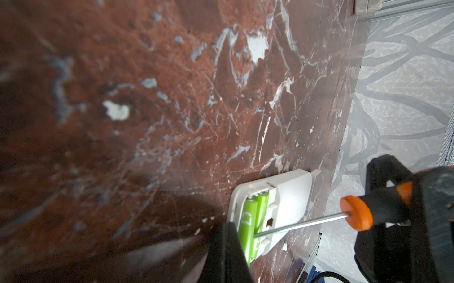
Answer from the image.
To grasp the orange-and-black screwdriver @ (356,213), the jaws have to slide right.
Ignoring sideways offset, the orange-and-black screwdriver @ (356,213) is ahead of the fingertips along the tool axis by 0.5 cm.
